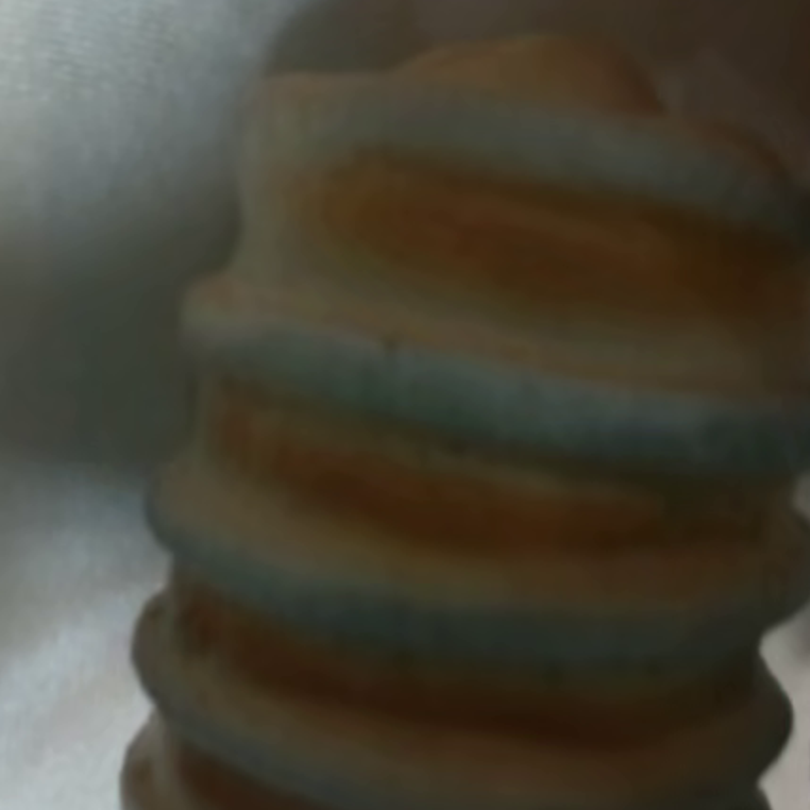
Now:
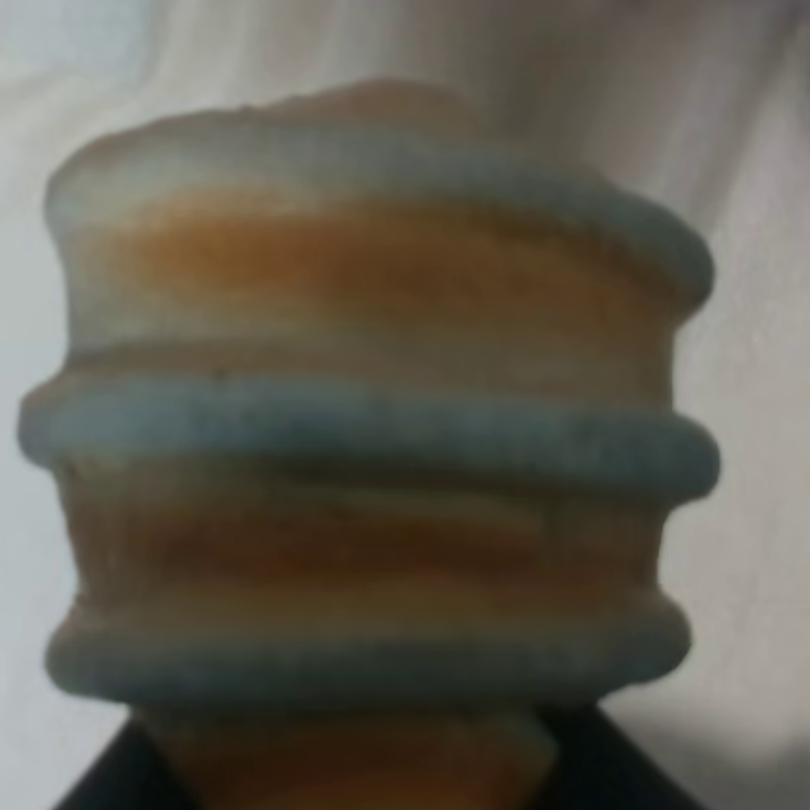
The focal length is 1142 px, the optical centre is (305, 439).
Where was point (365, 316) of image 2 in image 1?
moved
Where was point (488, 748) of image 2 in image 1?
moved
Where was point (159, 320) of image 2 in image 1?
moved
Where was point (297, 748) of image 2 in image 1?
moved
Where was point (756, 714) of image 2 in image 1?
out of view
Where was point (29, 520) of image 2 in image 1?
out of view
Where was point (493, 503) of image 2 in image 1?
moved
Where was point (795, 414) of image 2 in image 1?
out of view
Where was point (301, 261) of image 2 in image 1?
moved
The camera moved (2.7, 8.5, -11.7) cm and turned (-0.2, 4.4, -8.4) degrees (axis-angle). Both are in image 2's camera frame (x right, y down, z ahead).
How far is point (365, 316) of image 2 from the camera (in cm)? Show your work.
In image 1: it moved, so can't triangulate
Depth ≈ 8.6 cm
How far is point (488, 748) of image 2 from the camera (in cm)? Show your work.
In image 1: it moved, so can't triangulate
Depth ≈ 8.6 cm
